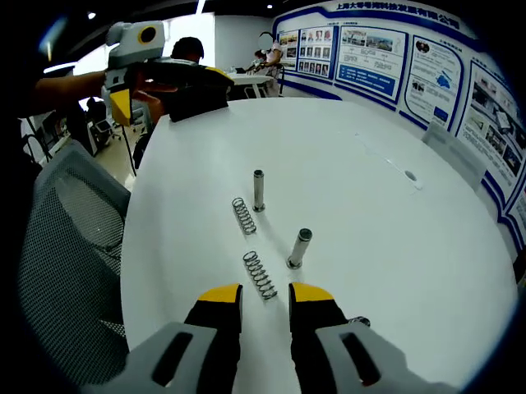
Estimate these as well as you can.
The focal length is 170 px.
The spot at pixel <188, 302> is 0.0 centimeters above the table.
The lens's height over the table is 17.3 centimeters.
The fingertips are 4.0 centimeters off the table.
